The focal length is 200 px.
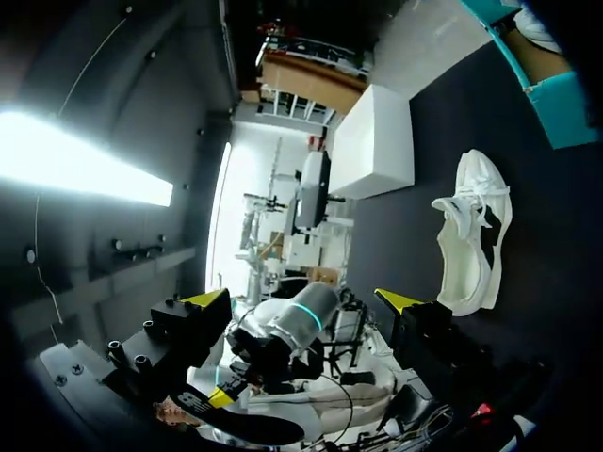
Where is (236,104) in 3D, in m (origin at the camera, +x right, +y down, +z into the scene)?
(-1.761, -3.088, 4.397)

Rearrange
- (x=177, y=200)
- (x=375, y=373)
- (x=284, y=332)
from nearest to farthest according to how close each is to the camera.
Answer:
(x=284, y=332)
(x=375, y=373)
(x=177, y=200)

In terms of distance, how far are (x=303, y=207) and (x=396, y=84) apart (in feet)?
6.242

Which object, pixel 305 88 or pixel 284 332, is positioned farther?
pixel 305 88

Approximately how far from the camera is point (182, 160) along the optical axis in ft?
12.027

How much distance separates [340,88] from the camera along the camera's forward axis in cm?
271.7

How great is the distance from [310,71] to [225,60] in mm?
1977

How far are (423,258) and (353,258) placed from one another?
0.417 m

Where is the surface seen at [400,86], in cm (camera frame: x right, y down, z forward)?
(111.5, -155.0, 168.0)

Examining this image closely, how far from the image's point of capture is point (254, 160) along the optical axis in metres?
4.472

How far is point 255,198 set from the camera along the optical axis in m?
1.736

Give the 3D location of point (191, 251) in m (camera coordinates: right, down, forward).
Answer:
(-2.666, 0.711, 4.233)

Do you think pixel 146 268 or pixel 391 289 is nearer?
pixel 391 289

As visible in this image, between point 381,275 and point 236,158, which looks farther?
point 236,158

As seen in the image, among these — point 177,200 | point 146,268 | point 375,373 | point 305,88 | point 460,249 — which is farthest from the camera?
point 177,200

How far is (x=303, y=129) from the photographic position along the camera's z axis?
15.083ft

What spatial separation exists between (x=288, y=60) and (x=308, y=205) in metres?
2.497

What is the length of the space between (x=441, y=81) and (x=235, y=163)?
467.3 centimetres

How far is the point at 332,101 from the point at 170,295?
5445mm

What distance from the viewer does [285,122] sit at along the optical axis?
4535mm

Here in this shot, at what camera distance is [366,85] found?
2.634 metres

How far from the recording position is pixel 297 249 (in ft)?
12.931

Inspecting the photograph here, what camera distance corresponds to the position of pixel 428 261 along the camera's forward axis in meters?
0.398
